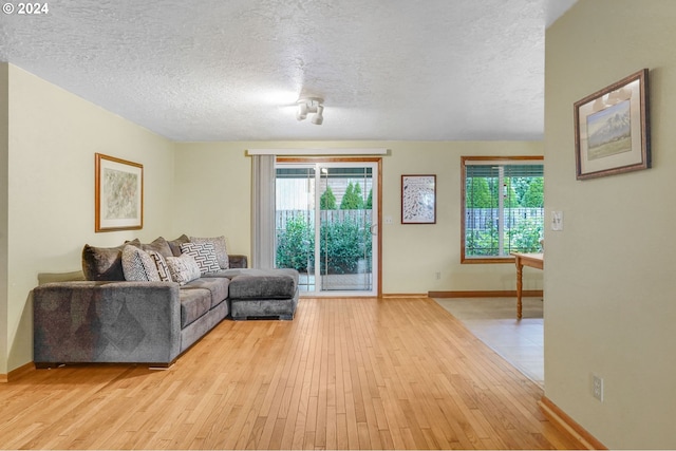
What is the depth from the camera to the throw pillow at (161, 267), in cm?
373.0
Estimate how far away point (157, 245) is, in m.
4.445
